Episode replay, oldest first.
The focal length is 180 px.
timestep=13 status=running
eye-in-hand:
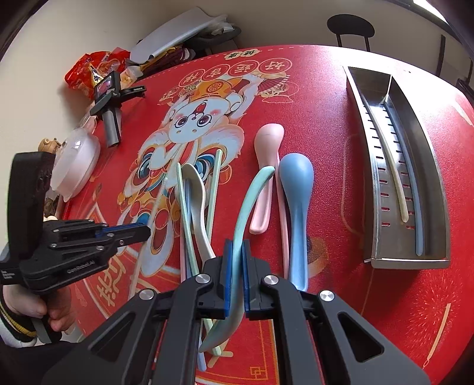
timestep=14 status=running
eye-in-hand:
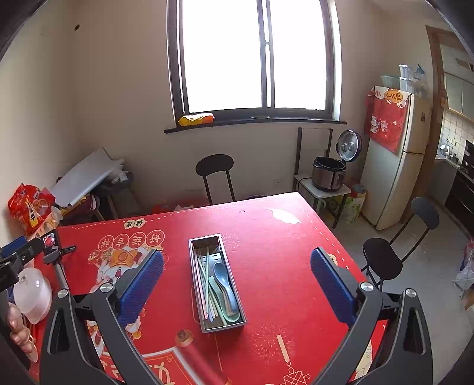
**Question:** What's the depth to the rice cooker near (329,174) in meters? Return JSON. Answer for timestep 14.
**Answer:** {"result_m": 1.219}

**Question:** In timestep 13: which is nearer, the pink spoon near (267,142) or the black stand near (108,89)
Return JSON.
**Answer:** {"result": "pink spoon"}

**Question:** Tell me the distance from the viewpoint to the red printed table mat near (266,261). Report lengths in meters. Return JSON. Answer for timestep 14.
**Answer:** {"result_m": 0.495}

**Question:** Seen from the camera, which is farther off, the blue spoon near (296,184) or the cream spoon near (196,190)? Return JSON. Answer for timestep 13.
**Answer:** {"result": "cream spoon"}

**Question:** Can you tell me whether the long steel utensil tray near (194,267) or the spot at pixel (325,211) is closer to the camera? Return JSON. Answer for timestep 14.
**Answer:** {"result": "long steel utensil tray near (194,267)"}

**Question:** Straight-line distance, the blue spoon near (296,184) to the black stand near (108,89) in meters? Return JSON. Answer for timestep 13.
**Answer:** {"result_m": 0.498}

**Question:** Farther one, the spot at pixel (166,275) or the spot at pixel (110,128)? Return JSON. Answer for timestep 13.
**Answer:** {"result": "spot at pixel (110,128)"}

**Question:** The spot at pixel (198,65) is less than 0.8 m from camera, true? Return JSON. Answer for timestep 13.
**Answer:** {"result": true}

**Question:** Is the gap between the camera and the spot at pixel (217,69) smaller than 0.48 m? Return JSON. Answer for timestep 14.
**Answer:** {"result": false}

